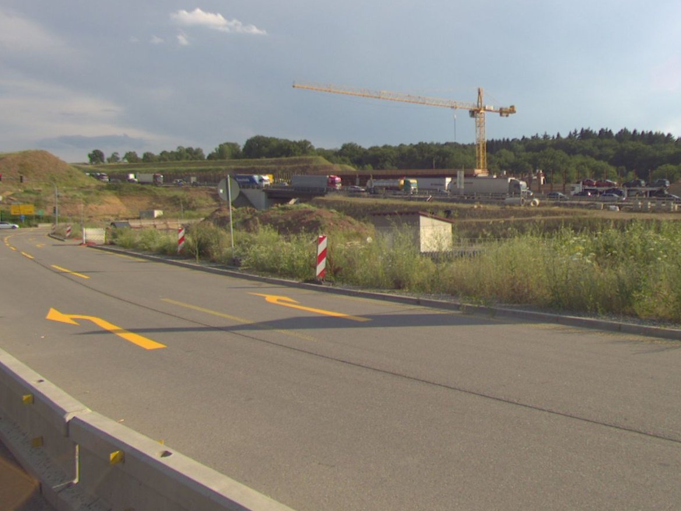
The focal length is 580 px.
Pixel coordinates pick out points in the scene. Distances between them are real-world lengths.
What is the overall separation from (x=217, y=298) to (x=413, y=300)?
428cm

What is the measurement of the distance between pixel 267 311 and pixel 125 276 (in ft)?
31.6

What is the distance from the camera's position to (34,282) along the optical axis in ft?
56.8

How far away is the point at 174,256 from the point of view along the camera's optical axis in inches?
1028

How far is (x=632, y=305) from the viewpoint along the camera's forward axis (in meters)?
8.94

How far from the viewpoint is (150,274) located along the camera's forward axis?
1953cm

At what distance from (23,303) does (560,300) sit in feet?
34.5

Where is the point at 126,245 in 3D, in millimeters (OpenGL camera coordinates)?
(-11271, 532, -32410)

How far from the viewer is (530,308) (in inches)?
384

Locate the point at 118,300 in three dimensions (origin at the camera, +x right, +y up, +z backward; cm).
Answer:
(-464, -89, -1288)

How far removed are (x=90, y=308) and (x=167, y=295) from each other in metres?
2.24

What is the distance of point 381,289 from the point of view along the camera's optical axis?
13538 mm

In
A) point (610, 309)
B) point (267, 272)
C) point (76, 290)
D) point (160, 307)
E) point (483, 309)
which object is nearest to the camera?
point (610, 309)

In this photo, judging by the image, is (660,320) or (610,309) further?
(610,309)

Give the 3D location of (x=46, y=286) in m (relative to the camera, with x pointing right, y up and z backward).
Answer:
(-7.55, -0.75, -16.03)

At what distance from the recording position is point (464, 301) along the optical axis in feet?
34.9

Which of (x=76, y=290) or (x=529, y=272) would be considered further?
(x=76, y=290)

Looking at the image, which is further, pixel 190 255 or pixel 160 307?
pixel 190 255

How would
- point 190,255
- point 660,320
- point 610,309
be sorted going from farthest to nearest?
point 190,255, point 610,309, point 660,320

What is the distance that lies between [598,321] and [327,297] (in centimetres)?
619

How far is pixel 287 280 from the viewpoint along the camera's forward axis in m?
15.7

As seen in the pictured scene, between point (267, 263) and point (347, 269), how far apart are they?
10.3 feet

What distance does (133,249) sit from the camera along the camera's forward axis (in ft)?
97.7
